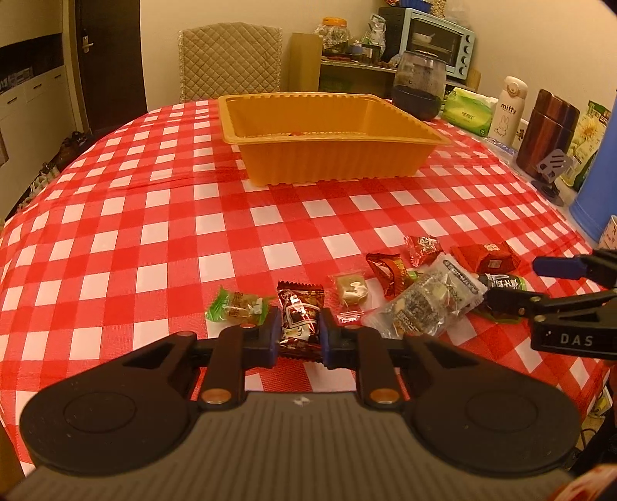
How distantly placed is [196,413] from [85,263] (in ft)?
0.788

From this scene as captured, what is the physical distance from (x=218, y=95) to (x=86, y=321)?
113.8cm

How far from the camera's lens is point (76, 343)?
0.514 feet

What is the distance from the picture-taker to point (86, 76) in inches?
78.29

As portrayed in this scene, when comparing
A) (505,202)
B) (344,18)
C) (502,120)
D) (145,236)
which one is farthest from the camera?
(344,18)

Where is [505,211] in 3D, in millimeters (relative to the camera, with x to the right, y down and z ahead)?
(295, -46, 338)

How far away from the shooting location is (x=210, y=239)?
0.250 m

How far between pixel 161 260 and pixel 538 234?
1.525 ft

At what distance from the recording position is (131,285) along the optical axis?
0.204m

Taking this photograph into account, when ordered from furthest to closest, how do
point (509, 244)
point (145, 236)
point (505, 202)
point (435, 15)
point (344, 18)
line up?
point (344, 18) > point (435, 15) > point (505, 202) > point (509, 244) > point (145, 236)

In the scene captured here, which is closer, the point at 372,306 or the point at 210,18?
the point at 372,306

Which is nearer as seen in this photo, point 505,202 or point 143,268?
point 143,268

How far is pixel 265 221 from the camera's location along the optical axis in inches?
10.83

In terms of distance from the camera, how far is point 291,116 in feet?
1.413

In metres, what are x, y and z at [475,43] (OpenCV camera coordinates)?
(0.930, -1.064, 1.039)

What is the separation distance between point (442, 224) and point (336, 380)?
219 mm

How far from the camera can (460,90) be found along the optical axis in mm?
603

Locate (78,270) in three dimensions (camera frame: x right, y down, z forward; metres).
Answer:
(-0.205, 0.025, 0.206)

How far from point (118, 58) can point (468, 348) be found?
3.282 meters

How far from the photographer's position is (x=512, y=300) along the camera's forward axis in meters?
0.157

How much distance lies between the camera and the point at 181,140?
1.352 ft

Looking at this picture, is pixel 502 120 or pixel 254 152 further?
pixel 502 120

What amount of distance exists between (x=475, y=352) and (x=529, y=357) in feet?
0.207
